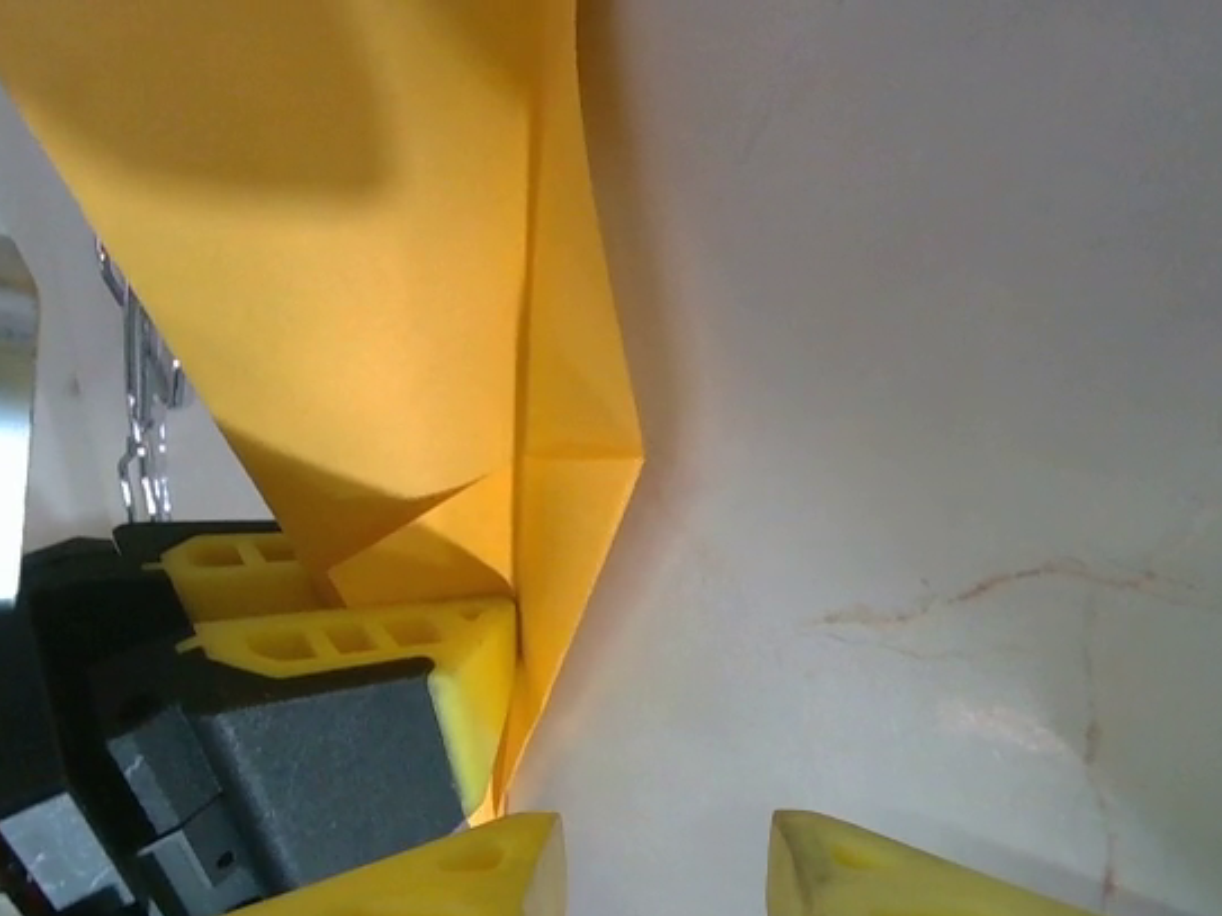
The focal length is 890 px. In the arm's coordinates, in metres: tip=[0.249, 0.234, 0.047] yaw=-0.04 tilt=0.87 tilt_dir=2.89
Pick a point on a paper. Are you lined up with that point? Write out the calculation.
Paper: at (345, 246)
Spot straight below the gripper: (880, 738)
Gap right in the picture ≈ -0.070 m
Gap up in the picture ≈ 0.062 m
Picture right, in the arm's axes = (cos(yaw), sin(yaw)) = (cos(-0.04), sin(-0.04)) = (0.999, -0.040)
Picture up, in the arm's axes = (-sin(yaw), cos(yaw)) = (0.040, 0.999)
Move = gap right × picture right + gap up × picture up = -0.070 × (0.999, -0.040) + 0.062 × (0.040, 0.999) = (-0.067, 0.065) m
New position = tip + move = (0.249, 0.234) + (-0.067, 0.065) = (0.182, 0.299) m
Distance to move = √((-0.067)² + 0.065²) = 0.093 m
Lined up (within 0.02 m)? 0.093 ≥ 0.02, so no
